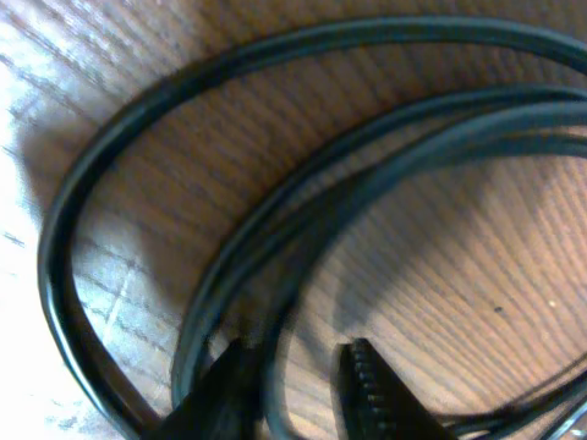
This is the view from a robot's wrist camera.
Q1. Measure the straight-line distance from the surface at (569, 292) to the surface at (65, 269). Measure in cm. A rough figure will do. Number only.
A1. 14

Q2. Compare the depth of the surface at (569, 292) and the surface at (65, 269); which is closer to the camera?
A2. surface at (65, 269)

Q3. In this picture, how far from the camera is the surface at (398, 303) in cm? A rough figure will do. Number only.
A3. 11

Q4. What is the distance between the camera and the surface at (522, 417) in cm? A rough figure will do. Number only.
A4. 15

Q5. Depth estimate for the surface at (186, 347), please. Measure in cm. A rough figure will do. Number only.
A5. 9

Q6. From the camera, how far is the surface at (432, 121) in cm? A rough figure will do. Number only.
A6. 8

